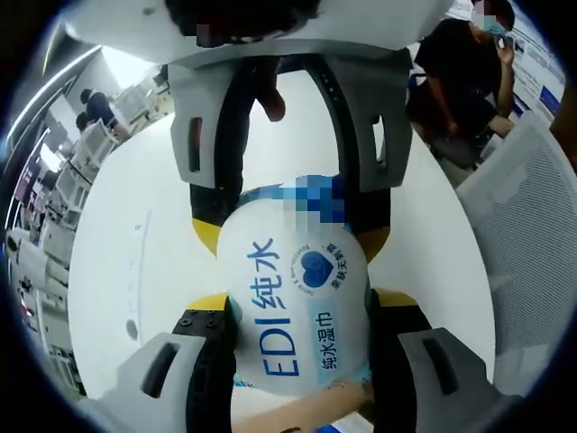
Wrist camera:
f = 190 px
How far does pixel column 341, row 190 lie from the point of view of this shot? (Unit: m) 0.093 m.
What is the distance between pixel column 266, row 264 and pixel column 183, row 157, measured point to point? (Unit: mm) I'd say 65 mm.
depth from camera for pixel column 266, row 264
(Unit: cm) I'd estimate 8.6 cm.
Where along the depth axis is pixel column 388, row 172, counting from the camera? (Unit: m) Somewhere near 0.074 m.
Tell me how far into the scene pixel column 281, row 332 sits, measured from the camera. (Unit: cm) It's 7.4 cm away.
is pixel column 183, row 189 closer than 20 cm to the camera No
